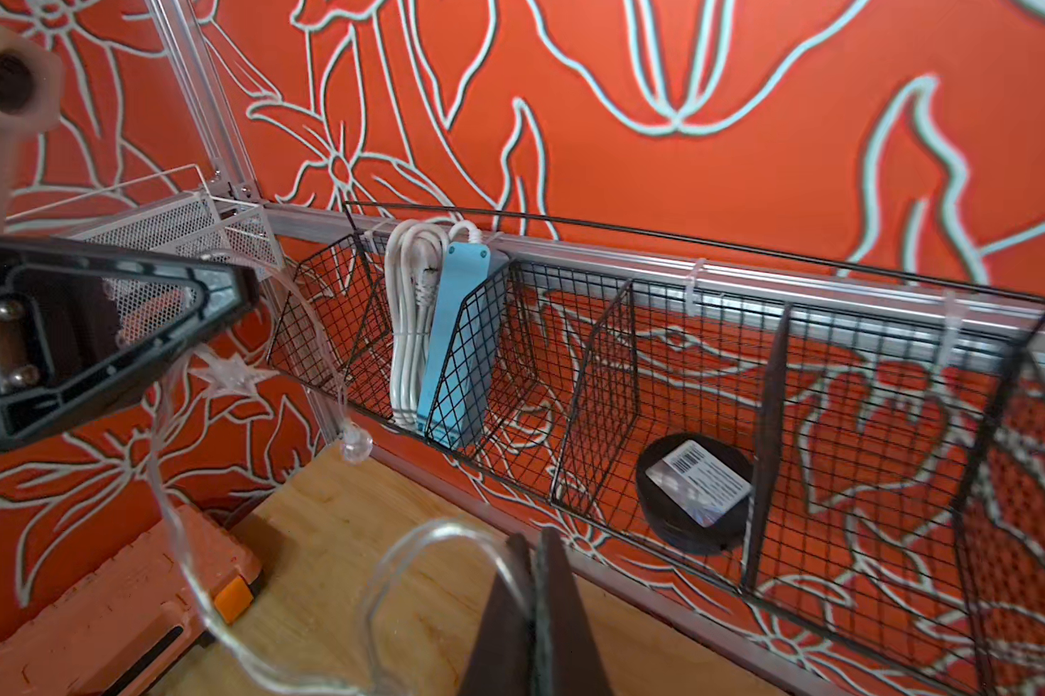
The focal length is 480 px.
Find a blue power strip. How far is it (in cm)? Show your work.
Position in the image: (452, 425)
Edges: (429, 340), (496, 351)
Size in pixels = √((496 - 429)² + (351 - 340)²) = 68 px
Actual size ≈ 5.8 cm
Depth = focal length × actual size / size in pixels = 480 × 5.8 / 68 = 40.9 cm
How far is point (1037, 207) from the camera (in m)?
0.253
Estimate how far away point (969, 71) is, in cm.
24.6
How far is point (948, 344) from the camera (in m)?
0.270
